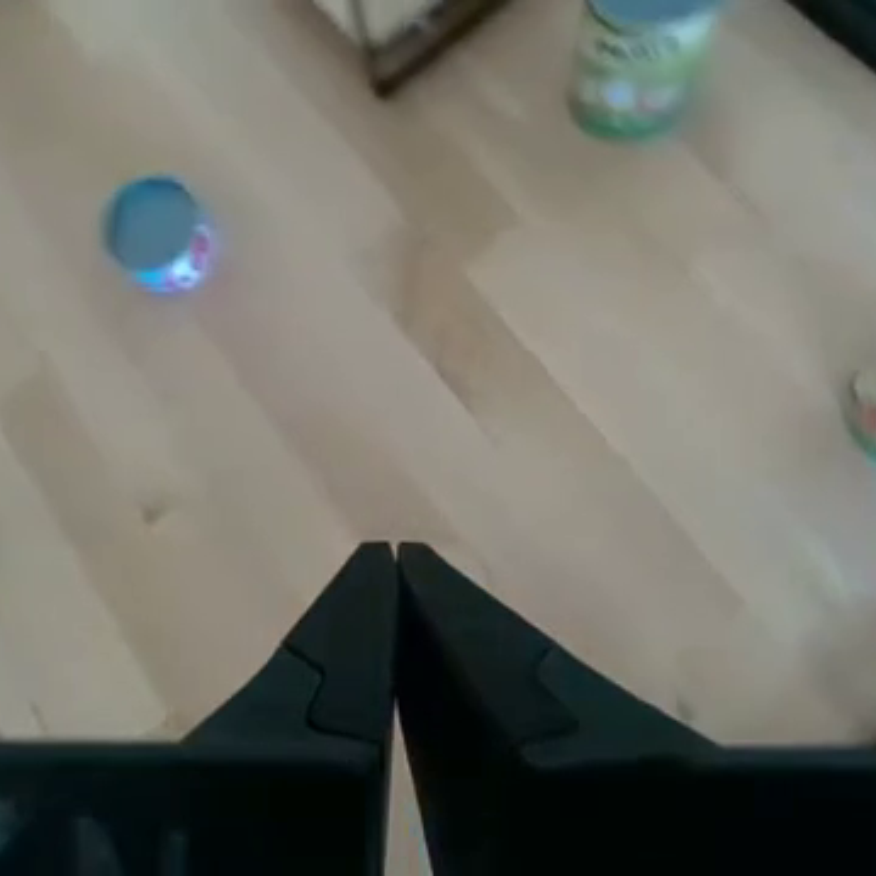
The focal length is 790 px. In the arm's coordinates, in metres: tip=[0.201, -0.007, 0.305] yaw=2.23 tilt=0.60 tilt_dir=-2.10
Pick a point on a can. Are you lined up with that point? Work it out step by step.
Can: pixel (643, 47)
Spot straight below the gripper: (495, 580)
Gap right in the picture ≈ 0.082 m
Gap up in the picture ≈ 0.250 m
Picture right, in the arm's axes = (cos(yaw), sin(yaw)) = (cos(2.23), sin(2.23)) = (-0.612, 0.790)
Picture up, in the arm's axes = (-sin(yaw), cos(yaw)) = (-0.790, -0.612)
Move = gap right × picture right + gap up × picture up = 0.082 × (-0.612, 0.790) + 0.250 × (-0.790, -0.612) = (-0.248, -0.088) m
New position = tip + move = (0.201, -0.007) + (-0.248, -0.088) = (-0.047, -0.095) m
Distance to move = √((-0.248)² + (-0.088)²) = 0.263 m
Lined up (within 0.02 m)? 0.263 ≥ 0.02, so no
